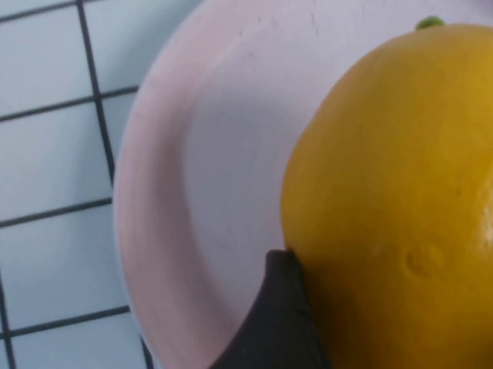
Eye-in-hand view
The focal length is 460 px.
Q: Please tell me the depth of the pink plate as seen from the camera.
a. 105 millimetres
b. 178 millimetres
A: b
